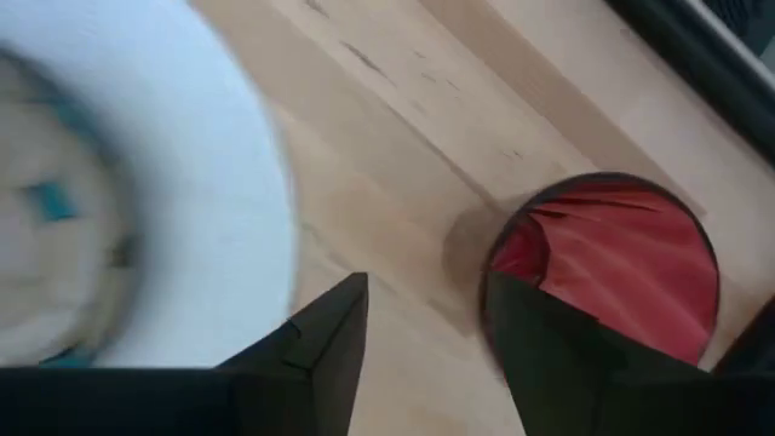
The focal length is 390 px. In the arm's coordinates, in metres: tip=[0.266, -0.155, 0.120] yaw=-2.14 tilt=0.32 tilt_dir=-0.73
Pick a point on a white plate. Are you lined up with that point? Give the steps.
White plate: at (207, 182)
Where the gripper would land: (395, 240)
Gap right in the picture ≈ -0.110 m
Gap up in the picture ≈ 0.034 m
Picture right, in the arm's axes = (cos(yaw), sin(yaw)) = (cos(-2.14), sin(-2.14)) = (-0.539, -0.842)
Picture up, in the arm's axes = (-sin(yaw), cos(yaw)) = (0.842, -0.539)
Move = gap right * picture right + gap up * picture up = -0.110 * (-0.539, -0.842) + 0.034 * (0.842, -0.539) = (0.088, 0.074) m
New position = tip + move = (0.266, -0.155) + (0.088, 0.074) = (0.354, -0.081) m
Distance to move = sqrt(0.088^2 + 0.074^2) = 0.115 m
Lined up (within 0.02 m)? 0.115 >= 0.02, so no
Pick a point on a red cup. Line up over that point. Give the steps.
Red cup: at (618, 273)
Where the gripper would land: (395, 240)
Gap right in the picture ≈ 0.147 m
Gap up in the picture ≈ -0.021 m
Picture right, in the arm's axes = (cos(yaw), sin(yaw)) = (cos(-2.14), sin(-2.14)) = (-0.539, -0.842)
Picture up, in the arm's axes = (-sin(yaw), cos(yaw)) = (0.842, -0.539)
Move = gap right * picture right + gap up * picture up = 0.147 * (-0.539, -0.842) + (-0.021) * (0.842, -0.539) = (-0.097, -0.112) m
New position = tip + move = (0.266, -0.155) + (-0.097, -0.112) = (0.169, -0.267) m
Distance to move = sqrt((-0.097)^2 + (-0.112)^2) = 0.148 m
Already lined up (within 0.02 m)? 0.148 >= 0.02, so no
